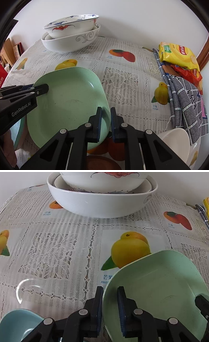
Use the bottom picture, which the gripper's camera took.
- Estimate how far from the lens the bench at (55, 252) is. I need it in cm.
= 15.3
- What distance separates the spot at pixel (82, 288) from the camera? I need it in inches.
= 5.2
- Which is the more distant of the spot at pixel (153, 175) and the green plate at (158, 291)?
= spot at pixel (153, 175)
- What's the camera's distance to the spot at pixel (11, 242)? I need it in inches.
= 6.2
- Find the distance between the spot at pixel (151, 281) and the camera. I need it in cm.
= 13.9
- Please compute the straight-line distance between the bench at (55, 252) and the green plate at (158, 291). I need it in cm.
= 15.0
